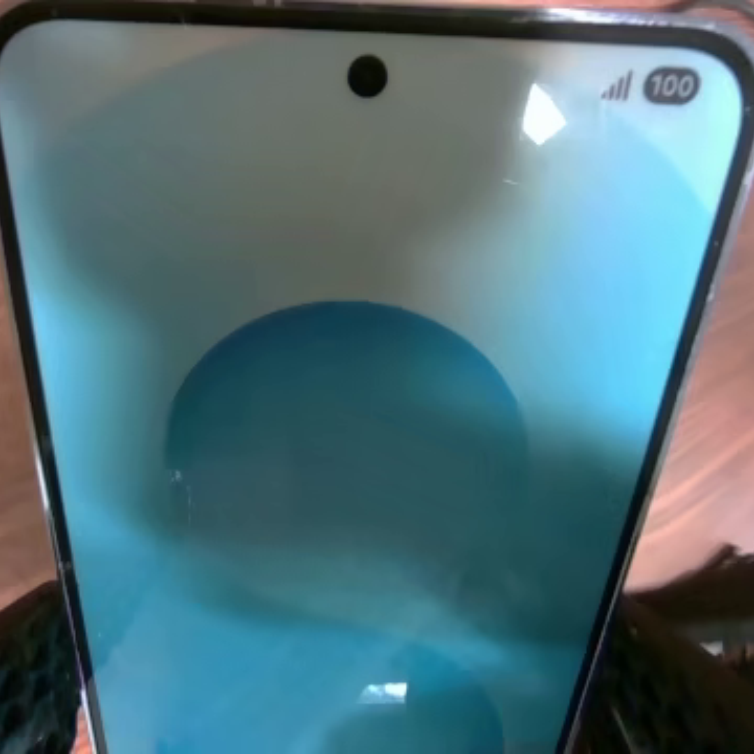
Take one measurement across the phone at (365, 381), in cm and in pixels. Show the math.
Actual size: about 7.4 cm
Endpoints: (26, 375), (679, 387)
Apparent size = sqrt((679 - 26)^2 + (387 - 375)^2) = 653 px
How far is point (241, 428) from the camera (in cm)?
8.0
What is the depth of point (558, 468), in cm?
8.0
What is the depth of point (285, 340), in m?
0.07
